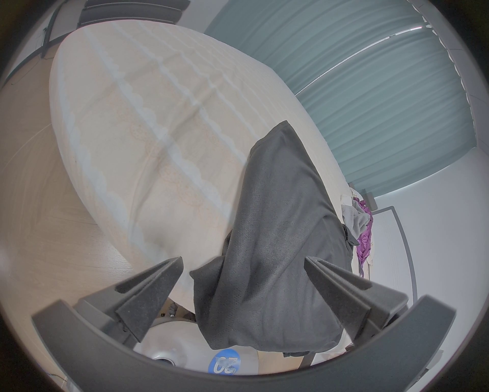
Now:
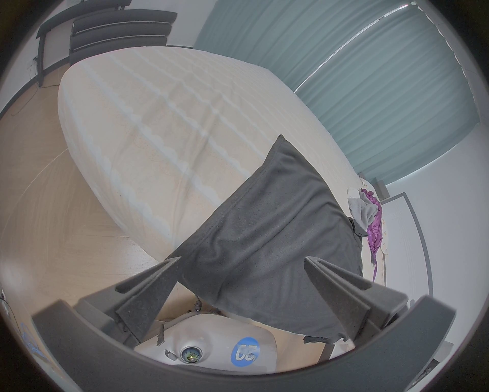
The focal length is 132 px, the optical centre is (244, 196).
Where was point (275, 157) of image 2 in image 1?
[275, 146]
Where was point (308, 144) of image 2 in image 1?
[307, 143]
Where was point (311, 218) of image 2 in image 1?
[309, 220]
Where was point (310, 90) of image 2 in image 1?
[310, 96]
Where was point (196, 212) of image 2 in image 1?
[168, 193]
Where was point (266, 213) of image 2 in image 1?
[262, 208]
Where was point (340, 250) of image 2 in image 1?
[334, 258]
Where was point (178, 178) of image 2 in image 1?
[151, 145]
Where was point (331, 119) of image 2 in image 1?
[328, 127]
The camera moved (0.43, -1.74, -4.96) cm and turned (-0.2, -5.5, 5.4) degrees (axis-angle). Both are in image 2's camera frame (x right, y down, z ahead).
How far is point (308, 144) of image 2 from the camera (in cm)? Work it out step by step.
Match in image 1: (307, 143)
Lens distortion: too large to triangulate
Estimated depth ≈ 49.6 cm
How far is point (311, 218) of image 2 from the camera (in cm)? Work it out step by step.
Match in image 1: (309, 220)
Lens distortion: too large to triangulate
Estimated depth ≈ 28.4 cm
